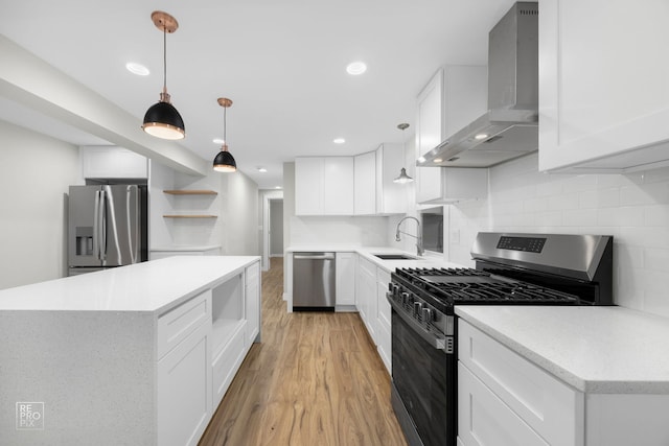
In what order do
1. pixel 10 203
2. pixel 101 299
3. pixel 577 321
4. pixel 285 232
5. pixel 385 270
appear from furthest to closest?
pixel 285 232 > pixel 10 203 > pixel 385 270 > pixel 101 299 > pixel 577 321

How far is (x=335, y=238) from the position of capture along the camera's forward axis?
15.5ft

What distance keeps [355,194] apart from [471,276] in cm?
279

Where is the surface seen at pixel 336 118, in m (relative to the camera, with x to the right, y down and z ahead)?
(0.02, -1.11, 2.95)

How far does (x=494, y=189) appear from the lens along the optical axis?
77.4 inches

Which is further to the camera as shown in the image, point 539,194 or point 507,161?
point 507,161

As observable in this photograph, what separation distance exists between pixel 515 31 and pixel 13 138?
4813 millimetres

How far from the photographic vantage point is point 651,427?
24.2 inches

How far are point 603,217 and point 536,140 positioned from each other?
0.47 metres

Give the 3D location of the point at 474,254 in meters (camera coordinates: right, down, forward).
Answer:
(0.97, 0.22, 1.93)

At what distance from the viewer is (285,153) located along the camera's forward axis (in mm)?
4328

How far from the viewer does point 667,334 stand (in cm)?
83

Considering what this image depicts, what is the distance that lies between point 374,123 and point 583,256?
2.36m

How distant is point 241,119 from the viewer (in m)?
2.98

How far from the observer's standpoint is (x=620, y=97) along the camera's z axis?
791 mm

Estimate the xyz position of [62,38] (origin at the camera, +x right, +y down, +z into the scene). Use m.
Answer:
(-1.66, -1.13, 1.70)

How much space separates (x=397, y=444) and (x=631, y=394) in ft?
4.49

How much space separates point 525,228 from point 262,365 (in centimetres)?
231

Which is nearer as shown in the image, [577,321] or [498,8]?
[577,321]

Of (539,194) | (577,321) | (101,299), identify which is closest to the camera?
(577,321)

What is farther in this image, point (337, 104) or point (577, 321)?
point (337, 104)

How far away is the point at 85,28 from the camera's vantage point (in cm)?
162

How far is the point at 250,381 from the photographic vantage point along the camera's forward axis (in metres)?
2.20
